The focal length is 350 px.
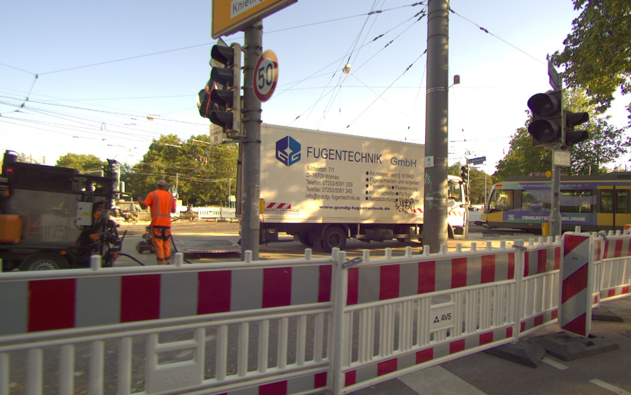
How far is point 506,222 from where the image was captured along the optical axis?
20838mm

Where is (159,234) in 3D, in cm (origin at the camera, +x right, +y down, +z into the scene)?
(-315, 72, 700)

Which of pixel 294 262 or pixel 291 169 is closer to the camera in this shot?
pixel 294 262

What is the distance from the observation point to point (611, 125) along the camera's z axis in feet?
147

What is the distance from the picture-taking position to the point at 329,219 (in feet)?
32.9

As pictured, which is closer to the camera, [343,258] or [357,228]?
[343,258]

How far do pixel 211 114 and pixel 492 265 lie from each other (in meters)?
3.82

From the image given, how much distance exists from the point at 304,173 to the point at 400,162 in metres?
3.43

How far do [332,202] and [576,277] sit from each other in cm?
683

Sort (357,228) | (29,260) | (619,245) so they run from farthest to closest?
(357,228)
(29,260)
(619,245)

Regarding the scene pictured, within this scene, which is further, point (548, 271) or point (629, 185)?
point (629, 185)

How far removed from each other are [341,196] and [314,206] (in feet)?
2.97

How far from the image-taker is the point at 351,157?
33.8 ft

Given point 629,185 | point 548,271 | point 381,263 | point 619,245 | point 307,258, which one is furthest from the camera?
point 629,185

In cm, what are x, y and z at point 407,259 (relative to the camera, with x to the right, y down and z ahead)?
(228, 148, 854)

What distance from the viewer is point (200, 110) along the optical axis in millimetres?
4962

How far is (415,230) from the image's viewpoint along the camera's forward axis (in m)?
11.6

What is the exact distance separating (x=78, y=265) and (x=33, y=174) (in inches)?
63.1

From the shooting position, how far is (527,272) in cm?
366

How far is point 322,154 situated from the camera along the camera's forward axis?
988 centimetres

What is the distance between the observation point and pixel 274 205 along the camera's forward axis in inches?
365

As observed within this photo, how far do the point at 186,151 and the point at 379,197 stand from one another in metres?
71.2

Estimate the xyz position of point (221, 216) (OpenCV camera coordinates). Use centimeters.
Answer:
(-830, 162, 3055)
